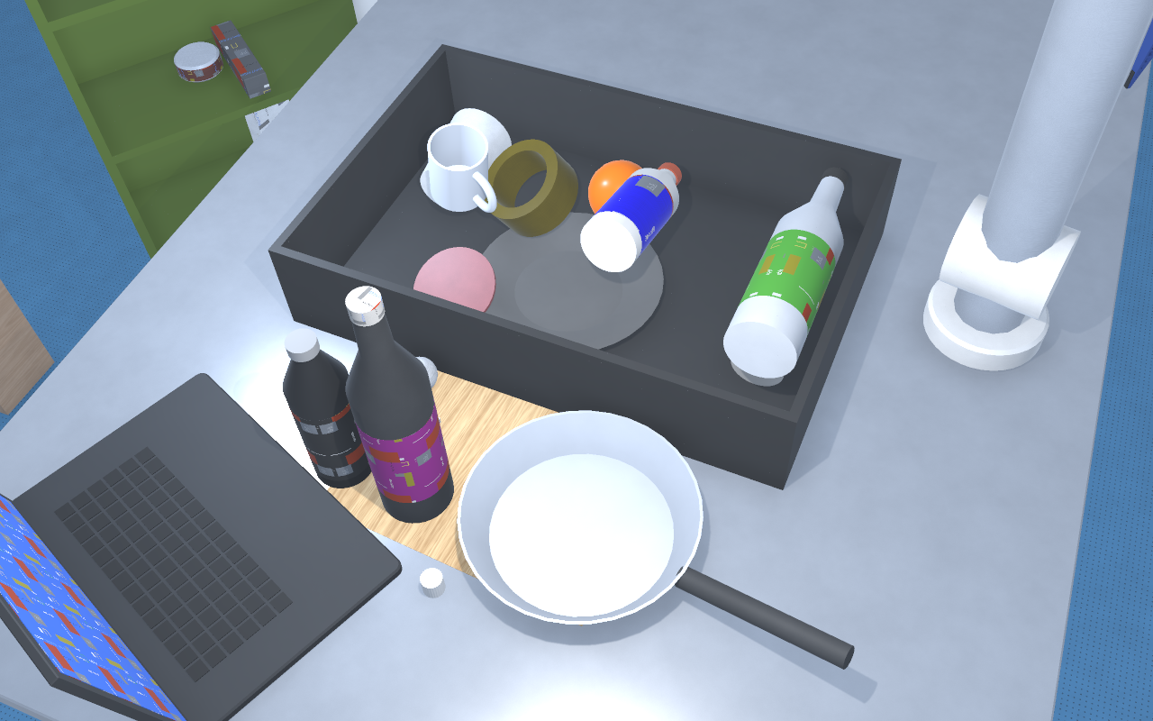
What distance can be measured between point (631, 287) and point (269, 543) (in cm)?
50.0

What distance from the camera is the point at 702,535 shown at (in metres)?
1.108

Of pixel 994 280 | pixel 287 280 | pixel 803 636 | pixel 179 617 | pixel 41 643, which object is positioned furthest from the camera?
pixel 287 280

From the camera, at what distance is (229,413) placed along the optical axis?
1.211 meters

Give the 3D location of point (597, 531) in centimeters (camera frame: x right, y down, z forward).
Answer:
(2.1, 17.1, 111.1)

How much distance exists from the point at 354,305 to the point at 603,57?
2.696ft

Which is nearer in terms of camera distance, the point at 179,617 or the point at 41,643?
the point at 41,643

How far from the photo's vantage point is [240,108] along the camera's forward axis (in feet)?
6.659

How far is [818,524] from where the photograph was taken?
111.2 centimetres

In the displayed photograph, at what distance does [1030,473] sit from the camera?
44.84 inches

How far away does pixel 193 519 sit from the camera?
3.702 ft

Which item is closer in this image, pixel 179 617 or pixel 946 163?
pixel 179 617

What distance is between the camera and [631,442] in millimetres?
1149

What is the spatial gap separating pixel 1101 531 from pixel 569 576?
1393 millimetres

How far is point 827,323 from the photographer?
44.03 inches

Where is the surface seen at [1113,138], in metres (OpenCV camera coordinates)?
(0.705, -0.291, 1.451)

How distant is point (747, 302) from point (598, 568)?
0.303 metres

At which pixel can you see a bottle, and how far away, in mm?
(631, 217), 1174 mm
